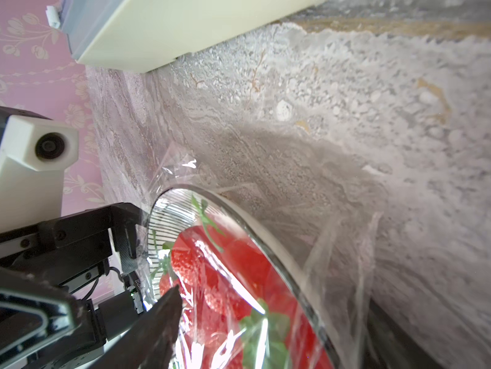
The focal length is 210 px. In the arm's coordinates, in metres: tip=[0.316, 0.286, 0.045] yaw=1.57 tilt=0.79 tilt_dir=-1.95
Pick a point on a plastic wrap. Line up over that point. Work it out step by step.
Plastic wrap: at (295, 236)
Where the gripper would land: (303, 266)
Gap right in the picture ~ -0.006 m
Gap up in the picture ~ 0.016 m
Picture right, in the arm's axes = (cos(yaw), sin(yaw)) = (cos(1.57), sin(1.57)) = (0.001, 1.000)
Picture up, in the arm's axes = (-sin(yaw), cos(yaw)) = (-1.000, 0.001)
Move = gap right * picture right + gap up * picture up = -0.006 * (0.001, 1.000) + 0.016 * (-1.000, 0.001) = (-0.016, -0.006) m
New position = tip + move = (0.316, 0.286) + (-0.016, -0.006) = (0.300, 0.280) m
Distance to move = sqrt((-0.016)**2 + (-0.006)**2) = 0.017 m
Already lined up (within 0.02 m)? 0.017 < 0.02, so yes
